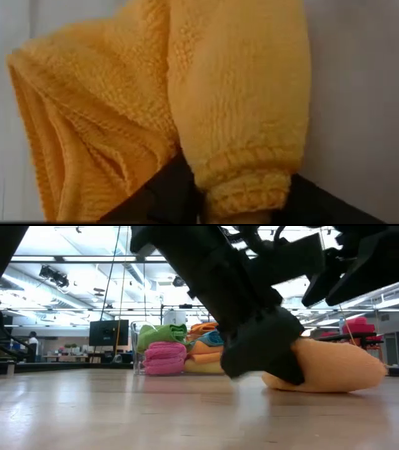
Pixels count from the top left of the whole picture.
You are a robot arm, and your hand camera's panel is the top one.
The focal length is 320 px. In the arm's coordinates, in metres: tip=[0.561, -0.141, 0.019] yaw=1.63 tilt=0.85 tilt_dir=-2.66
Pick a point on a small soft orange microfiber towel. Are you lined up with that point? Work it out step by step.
Small soft orange microfiber towel: pixel (213, 76)
Where the gripper would land if lowered straight down: (225, 164)
Error right in the image ≈ 0.011 m, ignoring height (the point only appears left of the landing spot because of the viewpoint)
Error up in the image ≈ 0.014 m
Image right, in the arm's axes = (cos(yaw), sin(yaw)) = (cos(1.63), sin(1.63)) = (-0.059, 0.998)
Image up, in the arm's axes = (-sin(yaw), cos(yaw)) = (-0.998, -0.059)
Move = error right * image right + error up * image up = 0.011 * (-0.059, 0.998) + 0.014 * (-0.998, -0.059) = (-0.015, 0.010) m
Target = tip + move = (0.561, -0.141) + (-0.015, 0.010) = (0.546, -0.131) m
Distance to move = sqrt((-0.015)^2 + 0.010^2) = 0.018 m
Lined up (within 0.02 m)? 0.018 < 0.02, so yes
